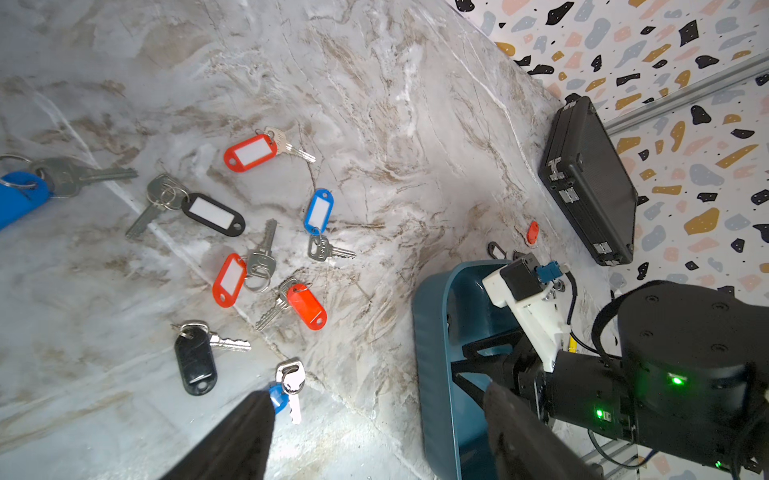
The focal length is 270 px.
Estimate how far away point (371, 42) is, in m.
0.34
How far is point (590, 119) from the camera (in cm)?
55.1
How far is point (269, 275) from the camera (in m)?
0.24
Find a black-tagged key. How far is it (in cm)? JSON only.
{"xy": [193, 342], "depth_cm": 20.7}
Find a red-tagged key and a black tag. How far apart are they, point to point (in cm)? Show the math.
Red-tagged key: at (300, 297), depth ≈ 25.2 cm
Black tag: at (201, 207), depth ≈ 22.0 cm
Gap across the image ≈ 10.3 cm
Depth gap = 25.2 − 22.0 = 3.2 cm
Straight-line distance = √(gap across the image² + depth gap²) = √(10.3² + 3.2²) = 10.8 cm
